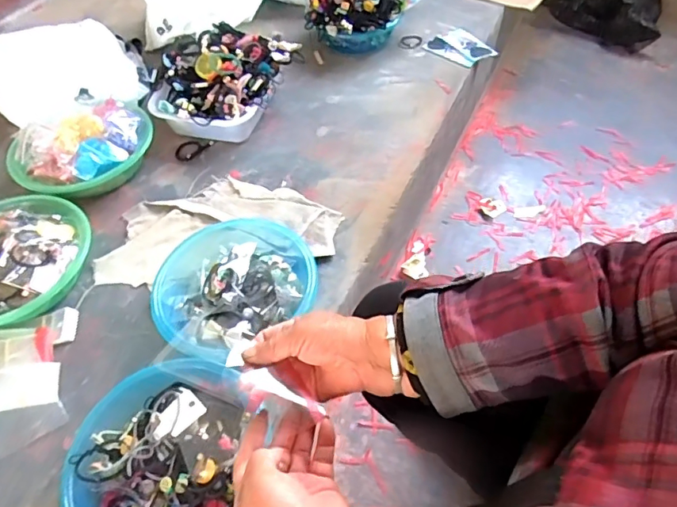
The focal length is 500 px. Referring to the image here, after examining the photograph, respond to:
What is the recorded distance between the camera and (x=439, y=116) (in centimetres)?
101.1

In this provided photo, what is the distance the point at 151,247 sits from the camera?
86.3 cm

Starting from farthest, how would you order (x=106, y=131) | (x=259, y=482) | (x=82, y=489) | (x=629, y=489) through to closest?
(x=106, y=131), (x=82, y=489), (x=259, y=482), (x=629, y=489)

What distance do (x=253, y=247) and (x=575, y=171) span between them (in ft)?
2.67

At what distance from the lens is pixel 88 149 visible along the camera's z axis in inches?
34.83

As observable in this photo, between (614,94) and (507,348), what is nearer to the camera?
(507,348)

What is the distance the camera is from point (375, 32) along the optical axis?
110.3 centimetres

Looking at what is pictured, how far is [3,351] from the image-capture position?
0.73 meters

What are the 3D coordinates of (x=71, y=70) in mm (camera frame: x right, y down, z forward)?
(-558, -389, 1086)

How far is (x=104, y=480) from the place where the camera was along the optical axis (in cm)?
59.9

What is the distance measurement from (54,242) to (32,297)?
0.09 m

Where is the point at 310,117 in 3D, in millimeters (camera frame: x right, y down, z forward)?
(-57, -289, 1049)

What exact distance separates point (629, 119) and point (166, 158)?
1.13 metres

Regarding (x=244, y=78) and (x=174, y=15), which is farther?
(x=174, y=15)

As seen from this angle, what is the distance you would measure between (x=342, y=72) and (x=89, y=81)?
0.54 metres

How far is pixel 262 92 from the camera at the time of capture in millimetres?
965

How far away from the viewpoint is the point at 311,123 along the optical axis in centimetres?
103.3

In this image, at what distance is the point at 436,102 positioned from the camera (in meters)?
1.05

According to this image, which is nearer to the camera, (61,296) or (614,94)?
(61,296)

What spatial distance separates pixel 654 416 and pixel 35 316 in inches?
32.05

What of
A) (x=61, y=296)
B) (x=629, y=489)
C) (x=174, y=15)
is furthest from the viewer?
(x=174, y=15)

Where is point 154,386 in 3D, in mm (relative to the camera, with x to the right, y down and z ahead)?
(-227, 166, 649)

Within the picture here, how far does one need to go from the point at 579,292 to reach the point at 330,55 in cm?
97.4
